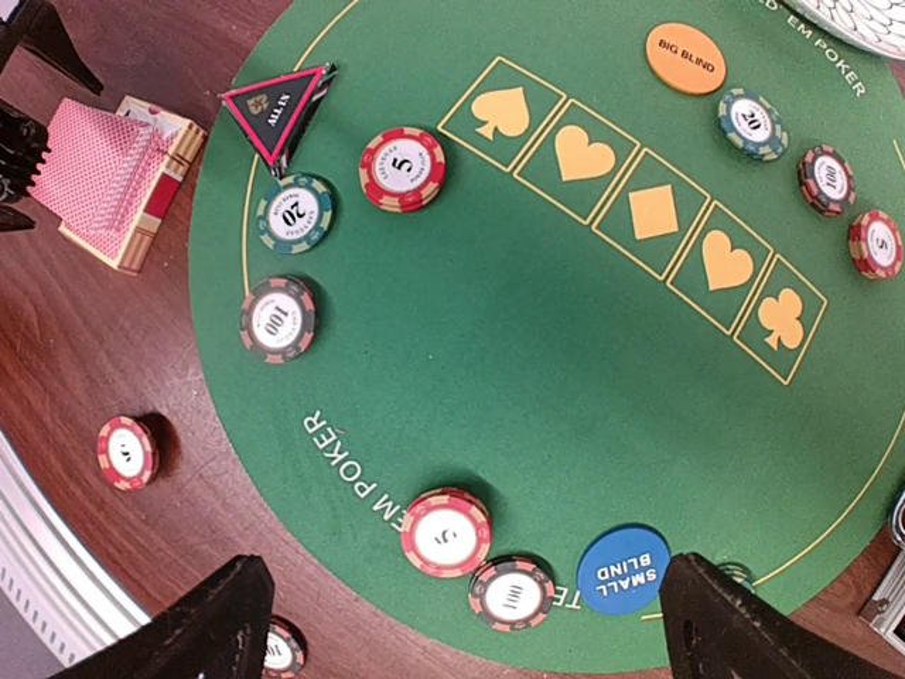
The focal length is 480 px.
1. Tell me the sideways offset of the orange BIG BLIND disc relative to the end effector. Use centimeters. A rough figure will do. Just the number. Count left as positive.
-12
2. In the camera's picture, would you move the gripper up or down to point at the orange BIG BLIND disc?
up
3. How far ahead, along the approach direction, is the orange BIG BLIND disc from the gripper fingers? Use centimeters. A rough figure will do. Just the number.
20
